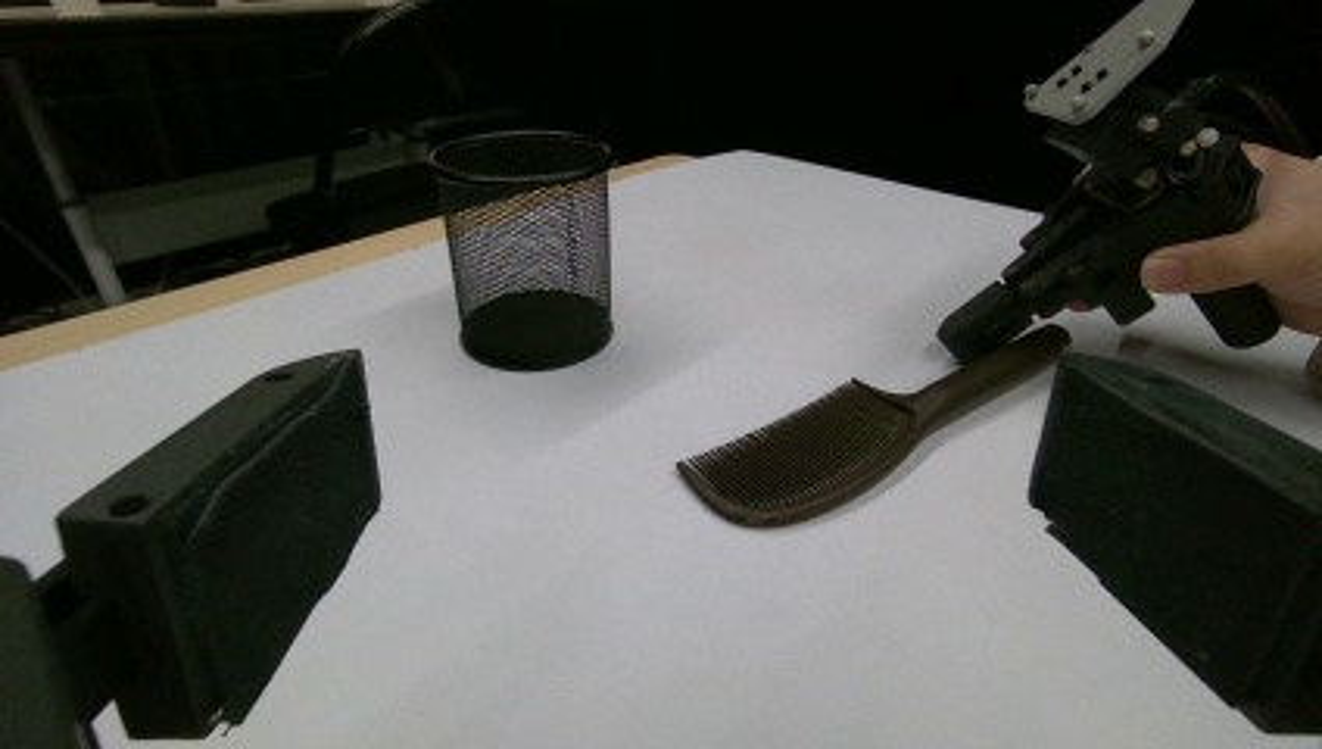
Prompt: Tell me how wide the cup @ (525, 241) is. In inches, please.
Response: around 3 inches

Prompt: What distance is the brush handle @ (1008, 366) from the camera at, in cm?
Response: around 33 centimetres

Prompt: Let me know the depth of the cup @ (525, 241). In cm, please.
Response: around 31 centimetres

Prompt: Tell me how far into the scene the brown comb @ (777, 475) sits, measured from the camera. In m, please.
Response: around 0.27 metres

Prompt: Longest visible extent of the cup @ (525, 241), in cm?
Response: around 12 centimetres

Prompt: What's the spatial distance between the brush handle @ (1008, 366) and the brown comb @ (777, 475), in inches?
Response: around 6 inches

